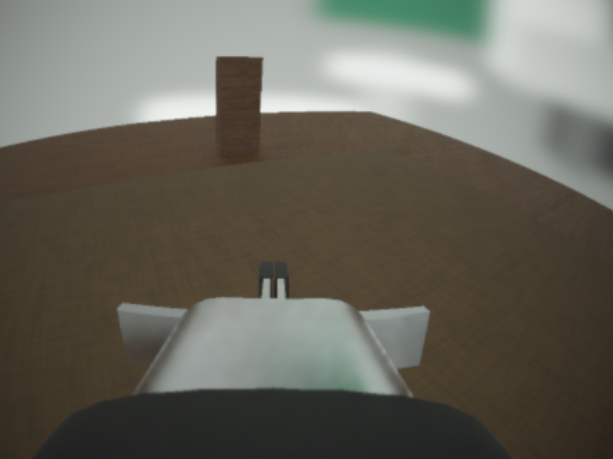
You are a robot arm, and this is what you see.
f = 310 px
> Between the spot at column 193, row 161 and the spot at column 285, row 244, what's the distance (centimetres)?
Looks like 235.6 cm.
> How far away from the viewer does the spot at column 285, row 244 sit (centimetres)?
33.2 cm or so.
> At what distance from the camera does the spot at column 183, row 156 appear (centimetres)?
250.2 cm.
